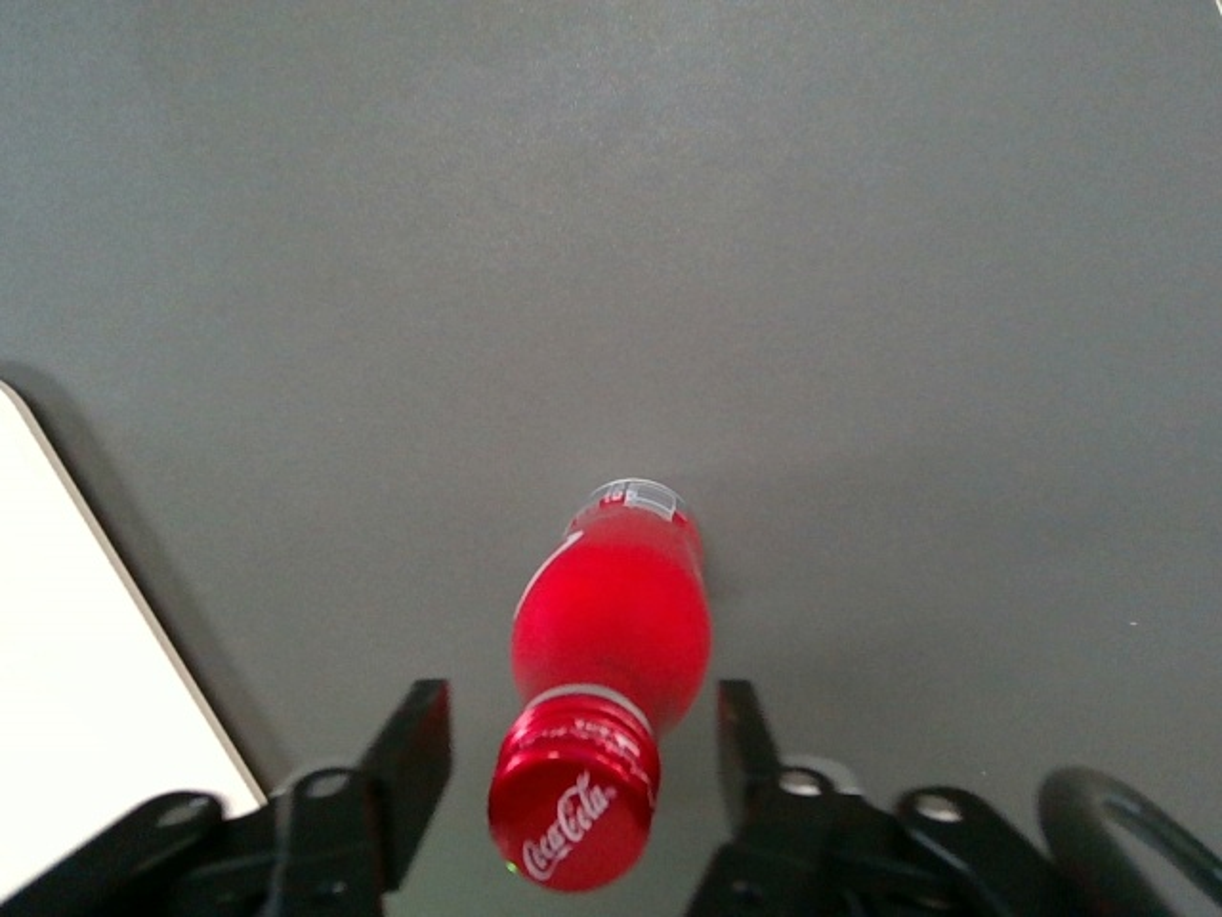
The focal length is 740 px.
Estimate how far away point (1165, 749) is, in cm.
29.5
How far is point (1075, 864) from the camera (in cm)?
9.6
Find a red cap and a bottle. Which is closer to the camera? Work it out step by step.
Red cap: at (575, 782), depth ≈ 11.3 cm
Bottle: at (608, 648), depth ≈ 15.0 cm
Compare the depths: 11.3 < 15.0
Closer to the camera: red cap
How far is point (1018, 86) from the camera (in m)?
0.269
